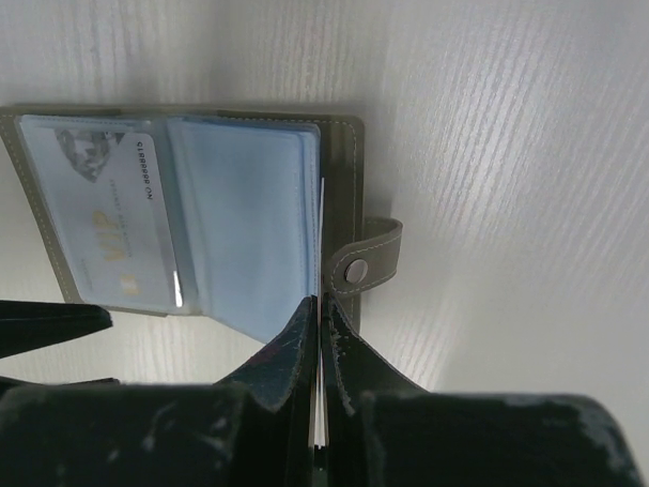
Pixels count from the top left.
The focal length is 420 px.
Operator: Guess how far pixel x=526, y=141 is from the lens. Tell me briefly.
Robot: 15.8 centimeters, roughly.
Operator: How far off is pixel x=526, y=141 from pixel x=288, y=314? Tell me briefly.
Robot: That's roughly 11.8 centimeters.
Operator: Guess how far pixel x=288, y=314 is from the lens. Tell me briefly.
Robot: That's 18.0 centimeters.
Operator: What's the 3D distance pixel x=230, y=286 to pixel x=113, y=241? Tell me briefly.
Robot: About 5.6 centimeters.
